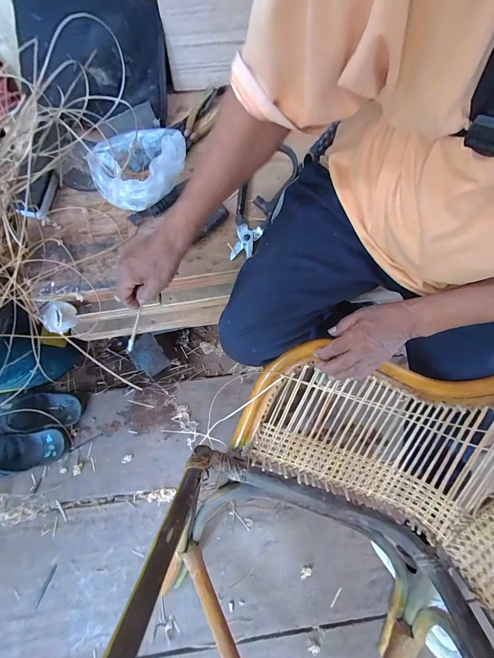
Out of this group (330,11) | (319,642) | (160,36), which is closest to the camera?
(330,11)

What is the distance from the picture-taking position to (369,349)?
0.41m

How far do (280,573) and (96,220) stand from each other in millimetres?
839

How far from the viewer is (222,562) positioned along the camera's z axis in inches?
26.20

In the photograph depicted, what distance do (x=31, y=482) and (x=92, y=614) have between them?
32.1cm

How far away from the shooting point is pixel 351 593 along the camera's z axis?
651 mm

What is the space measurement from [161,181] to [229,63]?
26.7 centimetres

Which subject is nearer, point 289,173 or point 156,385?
point 289,173

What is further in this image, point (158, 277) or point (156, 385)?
point (156, 385)

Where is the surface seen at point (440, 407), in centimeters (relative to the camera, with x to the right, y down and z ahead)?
(31.7, 12.9, 46.8)

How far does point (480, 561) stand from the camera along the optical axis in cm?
41.5

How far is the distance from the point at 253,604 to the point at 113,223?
852 millimetres

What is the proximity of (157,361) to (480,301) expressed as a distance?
624mm

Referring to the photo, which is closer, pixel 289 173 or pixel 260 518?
pixel 289 173

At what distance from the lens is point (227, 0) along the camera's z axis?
44.9cm

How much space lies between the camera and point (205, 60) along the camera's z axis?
0.51 m

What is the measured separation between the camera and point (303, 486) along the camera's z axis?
515 mm

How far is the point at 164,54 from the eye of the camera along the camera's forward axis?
48.0cm

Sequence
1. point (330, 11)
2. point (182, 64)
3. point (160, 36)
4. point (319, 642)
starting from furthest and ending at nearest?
1. point (319, 642)
2. point (182, 64)
3. point (160, 36)
4. point (330, 11)

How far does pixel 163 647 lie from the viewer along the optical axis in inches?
24.05

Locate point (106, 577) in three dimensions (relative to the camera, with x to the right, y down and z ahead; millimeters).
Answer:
(-320, 565, 647)

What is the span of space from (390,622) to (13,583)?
0.81 meters

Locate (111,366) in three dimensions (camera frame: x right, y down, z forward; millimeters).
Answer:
(-362, 101, 762)
